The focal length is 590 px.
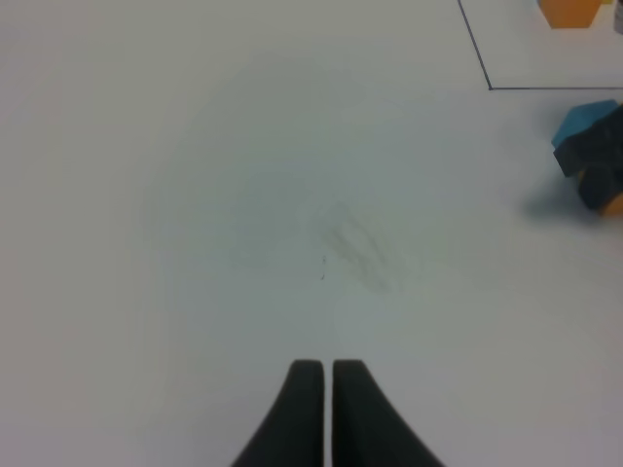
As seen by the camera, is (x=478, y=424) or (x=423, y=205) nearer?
(x=478, y=424)

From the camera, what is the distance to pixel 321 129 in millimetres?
474

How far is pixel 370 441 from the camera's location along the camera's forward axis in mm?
88

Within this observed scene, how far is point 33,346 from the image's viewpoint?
1.144 feet

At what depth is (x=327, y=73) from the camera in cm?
51.6

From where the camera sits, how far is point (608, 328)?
38.4cm

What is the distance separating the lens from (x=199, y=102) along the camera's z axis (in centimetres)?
48.3

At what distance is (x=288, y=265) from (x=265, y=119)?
0.468 feet

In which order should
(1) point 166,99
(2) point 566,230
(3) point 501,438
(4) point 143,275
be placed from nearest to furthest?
(3) point 501,438 < (4) point 143,275 < (2) point 566,230 < (1) point 166,99

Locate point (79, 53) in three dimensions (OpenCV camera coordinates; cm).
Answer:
(-20.3, -15.7, 50.9)

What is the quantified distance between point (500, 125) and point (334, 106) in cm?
13.9

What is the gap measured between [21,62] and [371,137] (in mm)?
298

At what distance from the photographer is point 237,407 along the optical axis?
0.33m

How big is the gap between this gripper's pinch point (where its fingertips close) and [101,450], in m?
0.24

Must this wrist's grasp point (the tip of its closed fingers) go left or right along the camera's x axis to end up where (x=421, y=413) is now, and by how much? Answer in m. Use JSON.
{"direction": "right", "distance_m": 0.056}

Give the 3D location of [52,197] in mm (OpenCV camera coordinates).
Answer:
(-185, -27, 416)

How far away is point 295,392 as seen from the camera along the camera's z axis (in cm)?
10.4

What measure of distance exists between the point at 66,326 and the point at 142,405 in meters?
0.07

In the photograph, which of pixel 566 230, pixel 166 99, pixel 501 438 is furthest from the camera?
pixel 166 99

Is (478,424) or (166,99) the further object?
(166,99)

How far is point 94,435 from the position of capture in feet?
1.05

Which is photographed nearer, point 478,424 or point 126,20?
point 478,424

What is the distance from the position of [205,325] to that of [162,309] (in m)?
0.03

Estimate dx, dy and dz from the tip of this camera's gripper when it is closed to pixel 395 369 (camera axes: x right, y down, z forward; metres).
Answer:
(0.044, 0.049, 0.231)

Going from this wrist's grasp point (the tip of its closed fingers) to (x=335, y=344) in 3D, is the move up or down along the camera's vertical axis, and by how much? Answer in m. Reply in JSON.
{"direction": "down", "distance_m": 0.036}

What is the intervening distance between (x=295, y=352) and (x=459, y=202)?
0.566ft

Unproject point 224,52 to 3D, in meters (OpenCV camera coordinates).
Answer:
(-0.081, -0.163, 0.523)
